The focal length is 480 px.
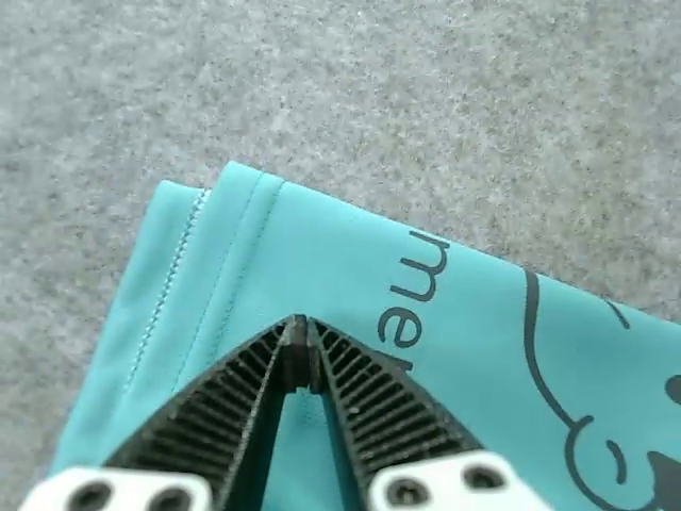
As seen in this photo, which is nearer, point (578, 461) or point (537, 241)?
point (578, 461)

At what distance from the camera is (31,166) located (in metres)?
0.151

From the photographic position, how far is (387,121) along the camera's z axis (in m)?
0.161

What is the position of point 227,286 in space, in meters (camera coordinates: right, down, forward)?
(-0.029, 0.010, 0.135)

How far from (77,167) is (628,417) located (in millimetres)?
176

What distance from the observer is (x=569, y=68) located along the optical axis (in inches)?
6.68

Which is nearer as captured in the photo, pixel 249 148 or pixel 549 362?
pixel 549 362

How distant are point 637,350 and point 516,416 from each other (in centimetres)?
3.9

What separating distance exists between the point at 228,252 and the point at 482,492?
0.297 feet

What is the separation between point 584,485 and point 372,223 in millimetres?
90

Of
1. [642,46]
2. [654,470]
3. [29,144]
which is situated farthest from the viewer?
[642,46]

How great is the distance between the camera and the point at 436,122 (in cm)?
16.2

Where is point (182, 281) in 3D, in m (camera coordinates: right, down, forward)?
(-0.041, 0.008, 0.135)

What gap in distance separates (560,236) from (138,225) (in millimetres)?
131

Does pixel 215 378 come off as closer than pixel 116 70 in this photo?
Yes

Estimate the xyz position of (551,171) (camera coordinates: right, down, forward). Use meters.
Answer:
(0.073, -0.026, 0.160)

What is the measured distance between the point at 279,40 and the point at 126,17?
53 mm

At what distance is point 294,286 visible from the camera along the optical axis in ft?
0.450

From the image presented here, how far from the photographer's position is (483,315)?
13.6cm

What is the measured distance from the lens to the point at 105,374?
12.8 centimetres

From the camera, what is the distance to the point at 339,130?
0.160m

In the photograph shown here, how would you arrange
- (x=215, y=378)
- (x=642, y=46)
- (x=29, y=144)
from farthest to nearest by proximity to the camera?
1. (x=642, y=46)
2. (x=29, y=144)
3. (x=215, y=378)

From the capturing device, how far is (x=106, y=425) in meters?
0.125
